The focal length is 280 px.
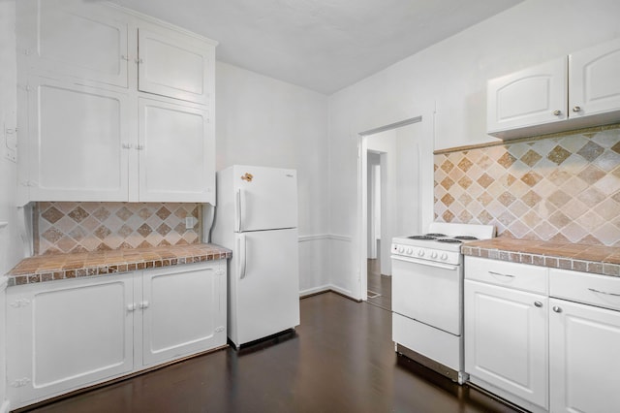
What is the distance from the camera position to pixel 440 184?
2695mm

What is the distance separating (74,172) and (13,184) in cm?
32

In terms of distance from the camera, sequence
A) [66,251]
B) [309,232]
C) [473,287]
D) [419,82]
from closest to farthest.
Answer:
1. [473,287]
2. [66,251]
3. [419,82]
4. [309,232]

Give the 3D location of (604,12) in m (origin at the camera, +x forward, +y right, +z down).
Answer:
(1.82, 1.89, -1.24)

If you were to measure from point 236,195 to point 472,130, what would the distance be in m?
2.10

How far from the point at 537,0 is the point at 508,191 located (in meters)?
1.40

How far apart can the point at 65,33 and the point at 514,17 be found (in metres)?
3.32

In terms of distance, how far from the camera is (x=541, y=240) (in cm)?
206

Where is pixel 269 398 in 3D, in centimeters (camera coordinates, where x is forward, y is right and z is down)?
(182, -26, 123)

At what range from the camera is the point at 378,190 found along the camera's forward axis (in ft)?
20.3

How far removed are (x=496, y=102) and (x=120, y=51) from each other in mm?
2835

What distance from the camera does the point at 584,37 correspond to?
1.90 m

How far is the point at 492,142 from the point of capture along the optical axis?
2330mm

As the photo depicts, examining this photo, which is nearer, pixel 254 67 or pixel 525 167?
pixel 525 167

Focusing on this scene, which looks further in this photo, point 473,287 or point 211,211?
point 211,211

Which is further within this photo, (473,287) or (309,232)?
(309,232)

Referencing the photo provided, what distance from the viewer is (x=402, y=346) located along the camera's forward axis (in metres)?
2.34

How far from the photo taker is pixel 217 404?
5.82 ft

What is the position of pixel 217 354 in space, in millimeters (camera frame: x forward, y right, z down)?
(2377, -774, 1236)

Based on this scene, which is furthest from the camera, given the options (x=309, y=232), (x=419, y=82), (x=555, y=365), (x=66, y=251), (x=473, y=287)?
(x=309, y=232)

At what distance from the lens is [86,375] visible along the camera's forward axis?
1884mm

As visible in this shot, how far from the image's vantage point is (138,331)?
2.06 metres

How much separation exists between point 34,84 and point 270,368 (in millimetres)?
2570
